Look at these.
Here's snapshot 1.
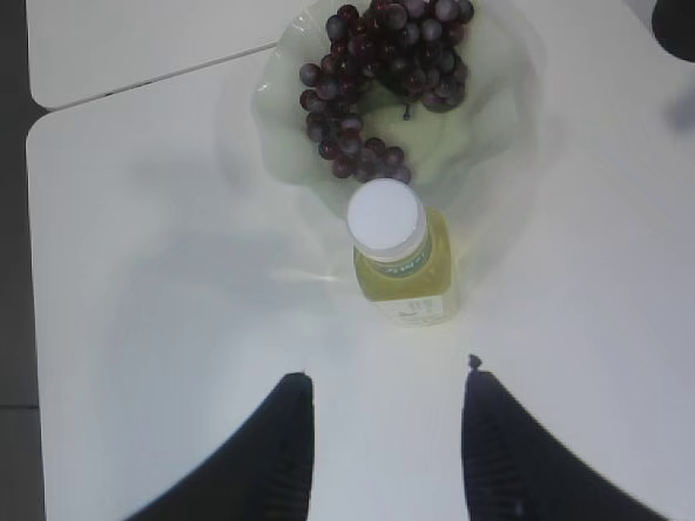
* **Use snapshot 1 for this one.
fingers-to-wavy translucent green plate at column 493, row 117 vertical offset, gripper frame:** Up 14 mm.
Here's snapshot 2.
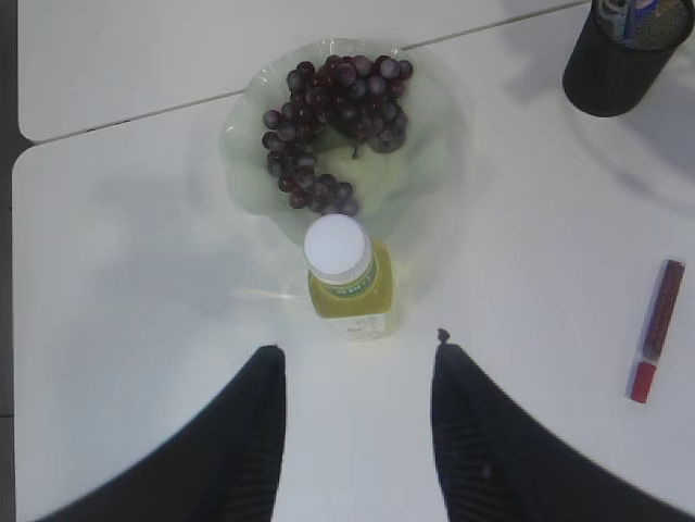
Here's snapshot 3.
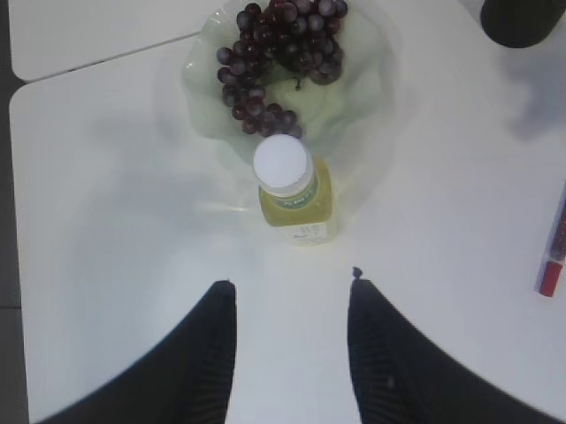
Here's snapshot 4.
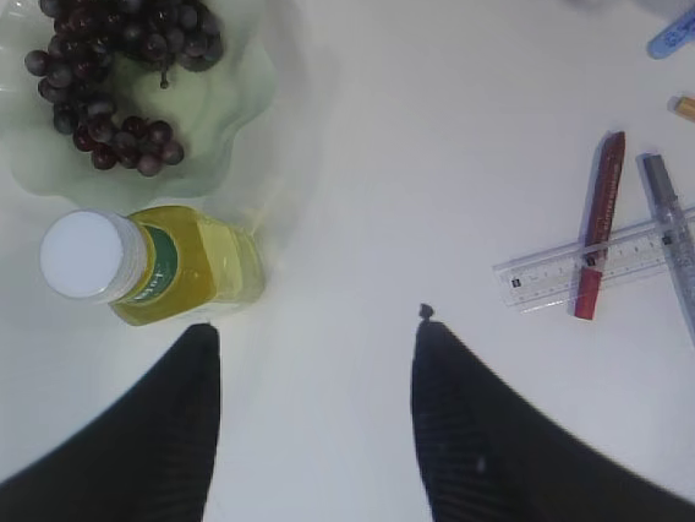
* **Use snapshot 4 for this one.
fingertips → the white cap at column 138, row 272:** 168 mm.
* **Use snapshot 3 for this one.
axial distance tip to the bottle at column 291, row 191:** 176 mm.
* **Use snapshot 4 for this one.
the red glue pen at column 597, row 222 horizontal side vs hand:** Right.
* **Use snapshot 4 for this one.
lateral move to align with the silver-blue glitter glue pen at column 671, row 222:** Right 241 mm.
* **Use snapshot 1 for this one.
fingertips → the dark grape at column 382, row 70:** 402 mm.
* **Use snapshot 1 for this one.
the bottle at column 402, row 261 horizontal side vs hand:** Right.
